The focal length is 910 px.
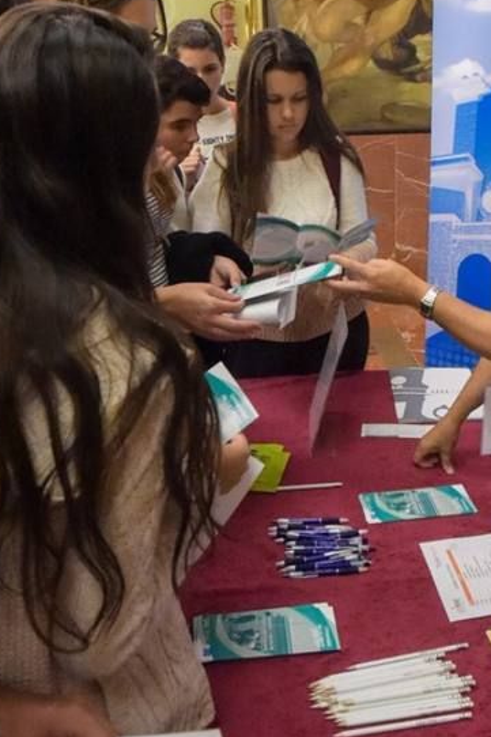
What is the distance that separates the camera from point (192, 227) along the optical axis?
2.61 meters

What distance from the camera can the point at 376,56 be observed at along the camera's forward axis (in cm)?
478

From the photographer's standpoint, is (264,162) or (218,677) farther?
(264,162)

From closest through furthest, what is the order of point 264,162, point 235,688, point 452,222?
point 235,688, point 264,162, point 452,222

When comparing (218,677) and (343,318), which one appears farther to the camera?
(343,318)

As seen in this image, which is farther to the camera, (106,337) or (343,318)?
(343,318)

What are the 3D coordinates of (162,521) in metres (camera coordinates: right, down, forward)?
(-0.08, 0.15, 0.91)

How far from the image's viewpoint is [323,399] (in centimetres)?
183

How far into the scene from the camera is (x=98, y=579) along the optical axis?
2.78 ft

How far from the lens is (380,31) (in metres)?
4.75

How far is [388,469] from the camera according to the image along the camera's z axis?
1.75 m

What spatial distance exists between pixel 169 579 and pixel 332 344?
96 cm

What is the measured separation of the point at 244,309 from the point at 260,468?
0.29 metres

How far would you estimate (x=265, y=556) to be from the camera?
1.46m

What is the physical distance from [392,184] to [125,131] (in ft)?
13.5

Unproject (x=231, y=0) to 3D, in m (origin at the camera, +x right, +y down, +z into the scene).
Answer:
(-0.07, -1.86, 4.65)

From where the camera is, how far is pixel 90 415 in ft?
2.69

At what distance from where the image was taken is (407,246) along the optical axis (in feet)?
16.1

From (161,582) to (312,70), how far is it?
1939 mm

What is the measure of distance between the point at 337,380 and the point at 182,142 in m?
0.70

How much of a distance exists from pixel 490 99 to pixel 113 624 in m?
2.73

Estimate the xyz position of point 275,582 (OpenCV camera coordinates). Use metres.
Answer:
(0.05, 0.33, 1.39)

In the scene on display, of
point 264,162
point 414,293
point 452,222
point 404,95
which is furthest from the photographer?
point 404,95
